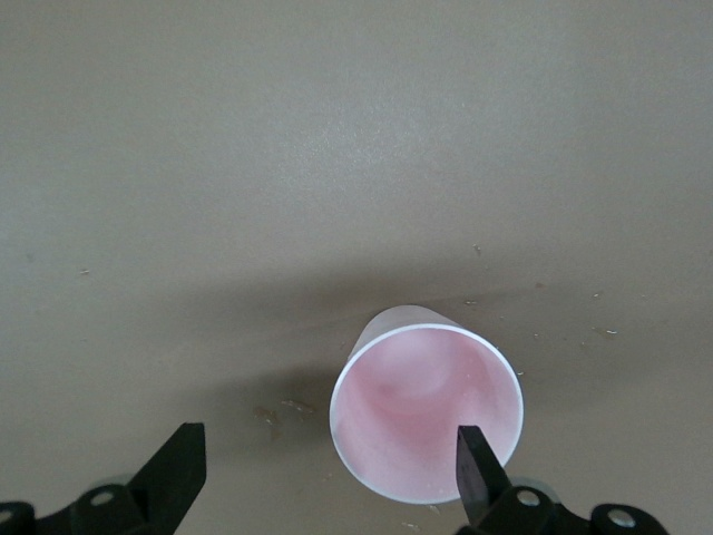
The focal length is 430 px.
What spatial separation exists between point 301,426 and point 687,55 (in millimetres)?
298

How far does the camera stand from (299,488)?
26.1 cm

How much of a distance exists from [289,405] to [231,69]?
0.624ft

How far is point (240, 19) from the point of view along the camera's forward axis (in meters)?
0.226

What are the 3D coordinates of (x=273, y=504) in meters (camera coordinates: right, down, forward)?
(-0.053, 0.142, 0.262)

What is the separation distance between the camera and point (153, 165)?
235 millimetres

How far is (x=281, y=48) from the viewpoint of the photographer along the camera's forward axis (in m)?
0.228

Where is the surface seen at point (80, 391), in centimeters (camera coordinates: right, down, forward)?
(-16.4, 7.0, 25.2)

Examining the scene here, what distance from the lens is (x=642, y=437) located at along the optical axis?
26.0cm

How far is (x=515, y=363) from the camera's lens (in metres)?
0.253

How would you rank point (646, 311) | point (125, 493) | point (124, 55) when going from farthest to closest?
point (646, 311)
point (124, 55)
point (125, 493)

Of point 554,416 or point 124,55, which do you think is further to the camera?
point 554,416

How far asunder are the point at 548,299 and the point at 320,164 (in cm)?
15.1

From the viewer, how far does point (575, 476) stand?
0.263 m

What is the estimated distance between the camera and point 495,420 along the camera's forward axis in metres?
0.191

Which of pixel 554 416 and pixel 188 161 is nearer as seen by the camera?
pixel 188 161

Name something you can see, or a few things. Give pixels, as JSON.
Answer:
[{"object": "cup", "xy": [425, 409]}]

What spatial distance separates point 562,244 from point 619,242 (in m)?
0.033
